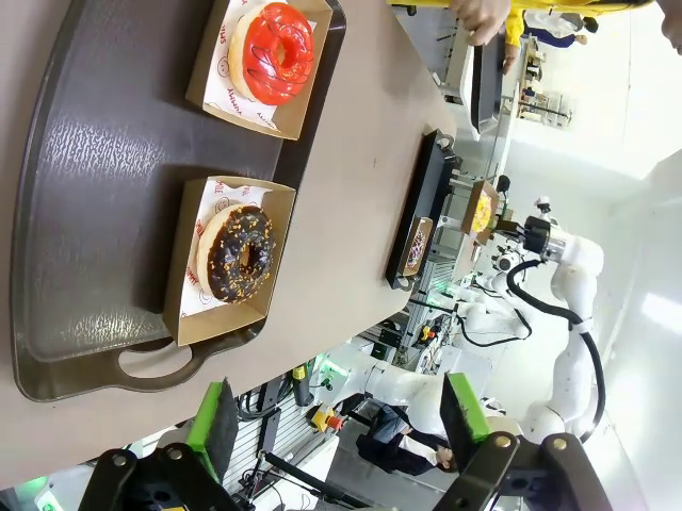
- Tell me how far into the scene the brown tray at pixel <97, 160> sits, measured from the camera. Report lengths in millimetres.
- 218 millimetres.
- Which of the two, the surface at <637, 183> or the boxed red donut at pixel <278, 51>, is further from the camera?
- The surface at <637, 183>.
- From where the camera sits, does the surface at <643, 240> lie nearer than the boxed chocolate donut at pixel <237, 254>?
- No.
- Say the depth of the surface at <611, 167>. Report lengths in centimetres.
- 339.4 centimetres.
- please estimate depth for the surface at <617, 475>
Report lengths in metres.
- 2.082 metres.
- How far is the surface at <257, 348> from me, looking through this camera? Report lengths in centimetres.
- 48.2 centimetres.
